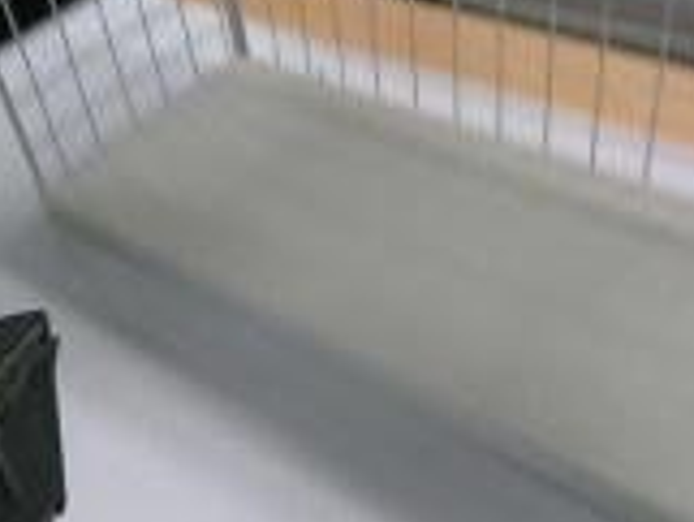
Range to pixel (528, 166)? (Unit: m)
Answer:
I'd estimate 0.44 meters.
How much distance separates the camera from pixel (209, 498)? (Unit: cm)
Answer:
I'd say 34 centimeters.
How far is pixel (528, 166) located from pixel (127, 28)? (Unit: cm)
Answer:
I get 31 centimeters.
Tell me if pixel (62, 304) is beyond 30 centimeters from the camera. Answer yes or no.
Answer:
yes
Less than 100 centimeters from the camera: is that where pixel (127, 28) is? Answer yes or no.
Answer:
yes
